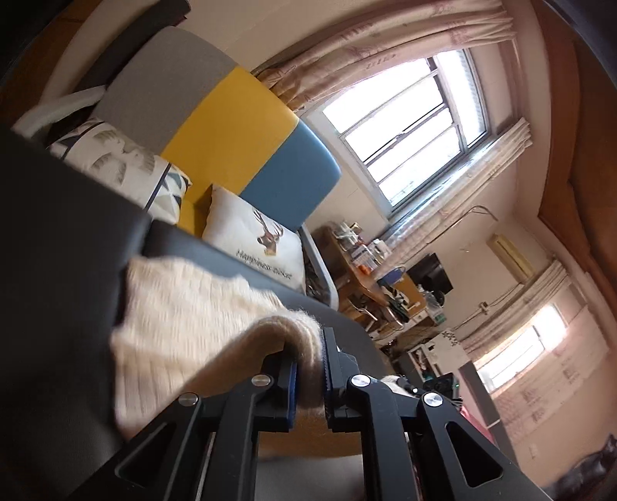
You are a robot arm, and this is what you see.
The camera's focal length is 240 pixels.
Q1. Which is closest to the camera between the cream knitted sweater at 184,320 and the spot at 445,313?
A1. The cream knitted sweater at 184,320.

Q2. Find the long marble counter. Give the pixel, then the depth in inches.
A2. Can't see any long marble counter.

